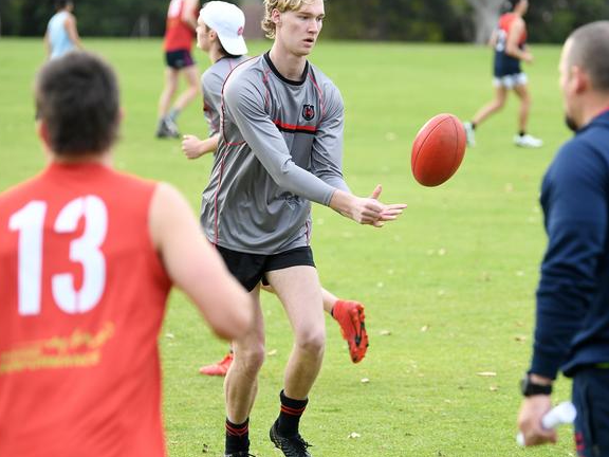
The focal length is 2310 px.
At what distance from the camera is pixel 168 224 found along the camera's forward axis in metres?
5.97

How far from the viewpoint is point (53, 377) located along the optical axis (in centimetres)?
595

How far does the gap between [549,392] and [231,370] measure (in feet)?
15.9

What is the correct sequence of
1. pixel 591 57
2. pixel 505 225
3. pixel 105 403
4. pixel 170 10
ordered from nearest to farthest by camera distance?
1. pixel 105 403
2. pixel 591 57
3. pixel 505 225
4. pixel 170 10

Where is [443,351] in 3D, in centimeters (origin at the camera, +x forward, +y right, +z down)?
(1616, 97, 86)

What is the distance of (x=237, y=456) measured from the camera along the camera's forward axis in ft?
38.2

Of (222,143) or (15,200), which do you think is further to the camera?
(222,143)

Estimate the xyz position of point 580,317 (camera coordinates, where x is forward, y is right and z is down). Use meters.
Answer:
(6.96, 0.83, 0.27)

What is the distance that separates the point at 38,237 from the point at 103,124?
0.36 metres

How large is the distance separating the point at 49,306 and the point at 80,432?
1.13ft

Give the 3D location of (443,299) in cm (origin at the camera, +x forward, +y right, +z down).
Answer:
(1916, 115, 59)

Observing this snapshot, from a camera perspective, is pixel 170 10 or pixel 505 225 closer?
pixel 505 225

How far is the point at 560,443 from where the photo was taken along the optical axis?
12.6 m

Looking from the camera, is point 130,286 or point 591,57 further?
point 591,57

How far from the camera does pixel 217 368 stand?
49.7 feet

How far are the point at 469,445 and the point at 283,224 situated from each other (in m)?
1.73

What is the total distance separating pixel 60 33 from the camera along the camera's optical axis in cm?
3983

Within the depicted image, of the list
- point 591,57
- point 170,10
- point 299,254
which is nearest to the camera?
point 591,57

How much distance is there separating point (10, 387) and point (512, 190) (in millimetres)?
24616

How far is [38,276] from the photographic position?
599cm

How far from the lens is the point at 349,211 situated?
10798 millimetres

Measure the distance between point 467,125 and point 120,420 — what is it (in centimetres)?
3164

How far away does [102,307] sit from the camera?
5.99 m
